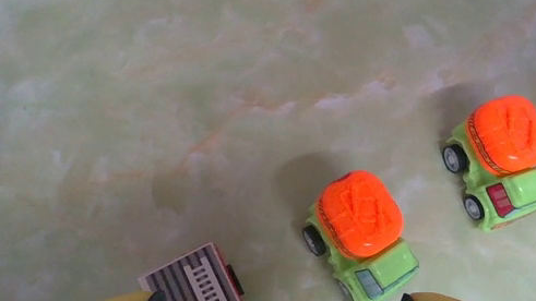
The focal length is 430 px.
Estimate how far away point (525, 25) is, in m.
0.221
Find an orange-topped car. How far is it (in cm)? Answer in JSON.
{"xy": [499, 147], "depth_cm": 16.3}
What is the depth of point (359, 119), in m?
0.199
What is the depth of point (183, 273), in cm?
13.9
